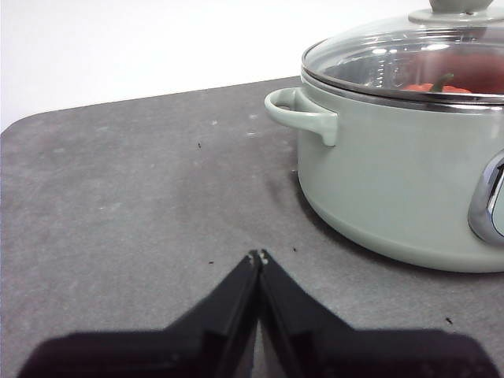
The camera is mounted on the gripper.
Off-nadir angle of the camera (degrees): 58
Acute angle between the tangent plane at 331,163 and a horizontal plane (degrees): 88
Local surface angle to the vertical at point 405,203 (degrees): 0
